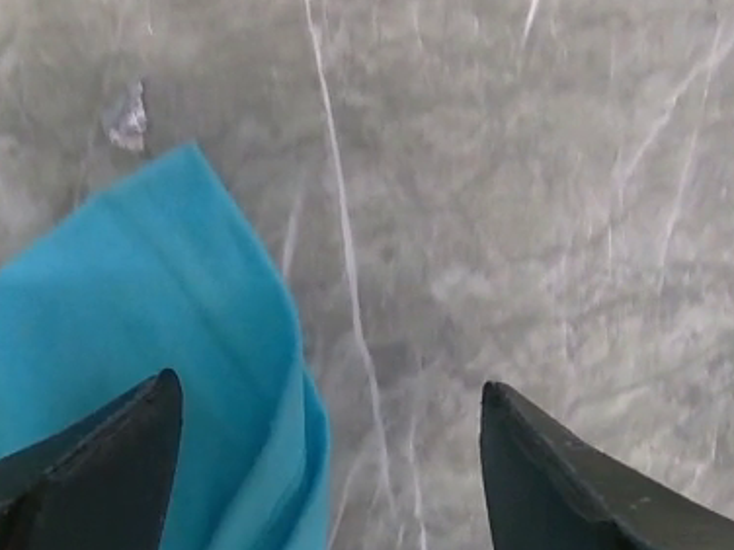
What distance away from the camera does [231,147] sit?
6.48 inches

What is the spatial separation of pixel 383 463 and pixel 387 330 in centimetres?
3.3

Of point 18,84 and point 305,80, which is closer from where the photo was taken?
point 18,84

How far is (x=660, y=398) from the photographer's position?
24.1cm

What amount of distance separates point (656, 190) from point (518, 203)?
0.183 feet

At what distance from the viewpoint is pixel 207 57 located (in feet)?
0.528

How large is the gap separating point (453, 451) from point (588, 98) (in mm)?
105

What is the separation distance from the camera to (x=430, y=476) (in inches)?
7.72

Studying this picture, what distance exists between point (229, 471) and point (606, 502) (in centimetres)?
10.0

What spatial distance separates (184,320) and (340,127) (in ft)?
0.188

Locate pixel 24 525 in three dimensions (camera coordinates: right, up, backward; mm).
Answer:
(-37, -27, -81)

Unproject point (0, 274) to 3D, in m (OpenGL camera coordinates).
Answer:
(-0.069, 0.000, -0.142)

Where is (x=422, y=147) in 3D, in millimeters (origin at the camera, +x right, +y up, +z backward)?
(14, 31, -190)

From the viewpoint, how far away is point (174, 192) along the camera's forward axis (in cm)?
15.7

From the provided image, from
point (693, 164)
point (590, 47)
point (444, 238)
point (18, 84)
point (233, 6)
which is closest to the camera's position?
point (18, 84)

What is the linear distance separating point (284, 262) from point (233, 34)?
5.0cm

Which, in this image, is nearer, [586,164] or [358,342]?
[358,342]

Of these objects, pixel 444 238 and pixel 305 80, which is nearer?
pixel 305 80

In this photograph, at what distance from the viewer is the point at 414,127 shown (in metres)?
0.188

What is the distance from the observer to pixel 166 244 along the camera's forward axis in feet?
0.512

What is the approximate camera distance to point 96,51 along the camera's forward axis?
0.149m

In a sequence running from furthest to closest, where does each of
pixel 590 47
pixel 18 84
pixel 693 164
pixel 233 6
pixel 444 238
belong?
pixel 693 164 > pixel 590 47 > pixel 444 238 > pixel 233 6 > pixel 18 84

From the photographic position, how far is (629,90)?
226mm
